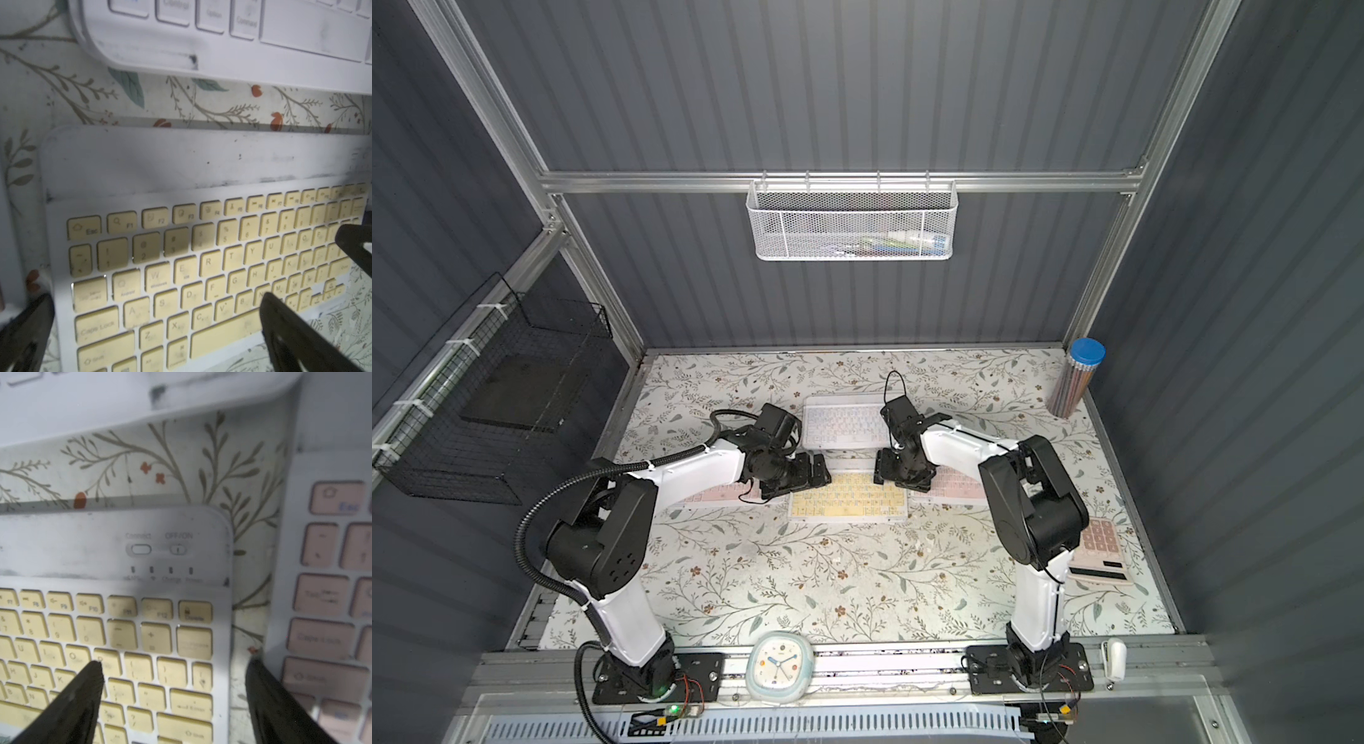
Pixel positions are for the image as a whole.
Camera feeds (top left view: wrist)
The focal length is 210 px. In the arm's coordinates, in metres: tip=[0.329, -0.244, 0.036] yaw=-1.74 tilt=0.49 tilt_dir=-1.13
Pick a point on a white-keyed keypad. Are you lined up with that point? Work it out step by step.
White-keyed keypad: at (261, 39)
Where the gripper would land: (143, 284)
Error right in the image ≈ 0.050 m
Error up in the image ≈ 0.109 m
Image right, in the arm's axes = (cos(yaw), sin(yaw)) = (cos(-1.74), sin(-1.74)) = (-0.168, -0.986)
Image up, in the arm's axes = (-sin(yaw), cos(yaw)) = (0.986, -0.168)
Move = error right * image right + error up * image up = 0.050 * (-0.168, -0.986) + 0.109 * (0.986, -0.168) = (0.099, -0.068) m
Target = tip + move = (0.329, -0.244) + (0.099, -0.068) = (0.428, -0.312) m
Distance to move = sqrt(0.099^2 + (-0.068)^2) = 0.120 m
Lined up (within 0.02 m)? 0.120 >= 0.02, so no
